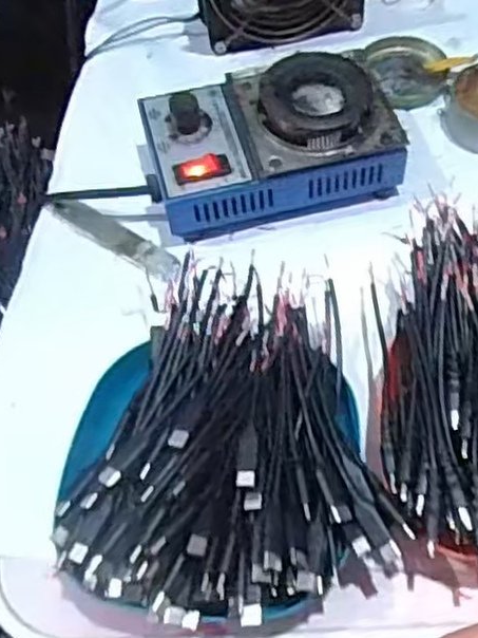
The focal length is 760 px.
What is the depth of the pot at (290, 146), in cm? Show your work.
Endpoints: (148, 182), (401, 124)
Physical size ≈ 16.2 cm
Size in pixels = √((401 - 148)² + (182 - 124)²) = 260 px
Distance from the camera = focal length · physical size / size in pixels = 760 · 16.2 / 260 = 47.4 cm
